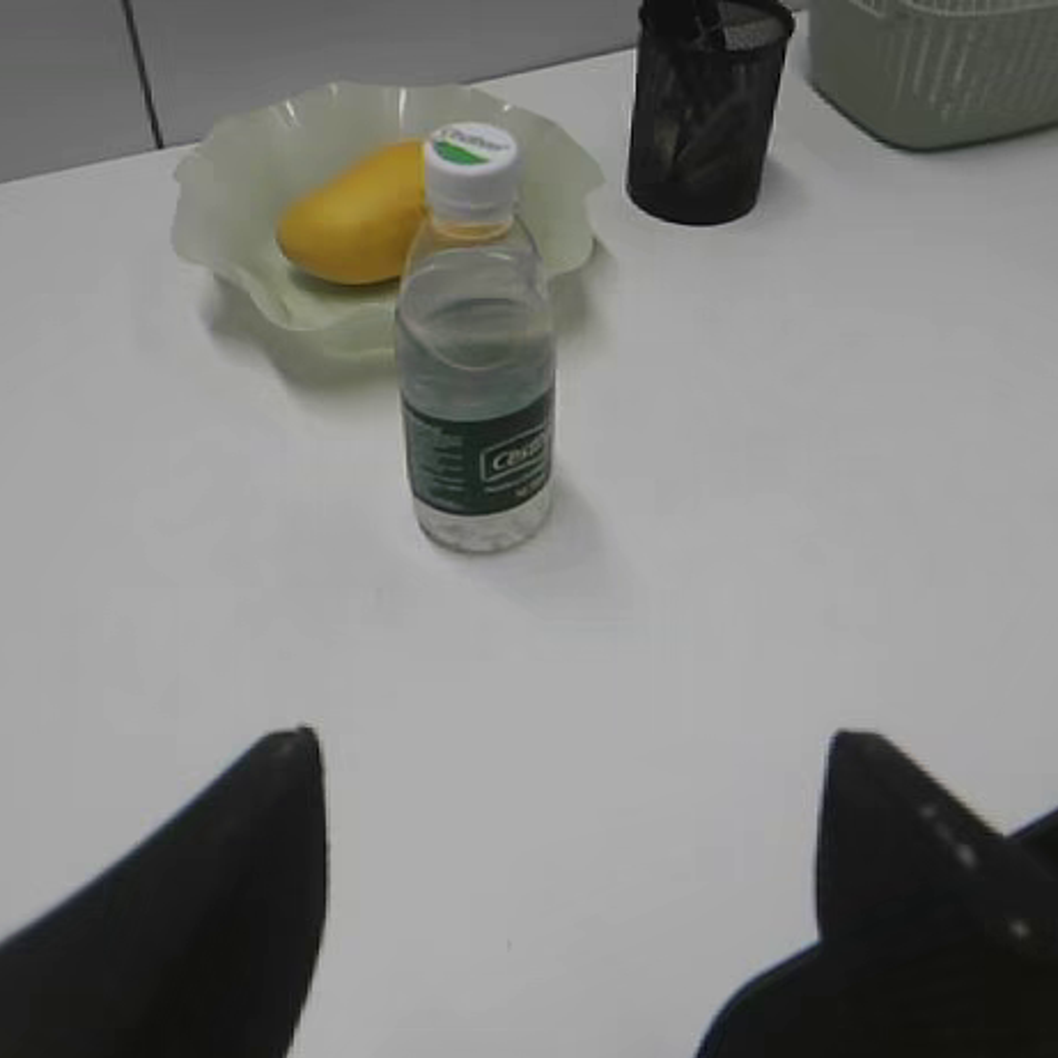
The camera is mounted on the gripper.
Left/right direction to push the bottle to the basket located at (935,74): right.
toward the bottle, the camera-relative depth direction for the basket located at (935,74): closer
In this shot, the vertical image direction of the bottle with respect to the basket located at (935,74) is down.
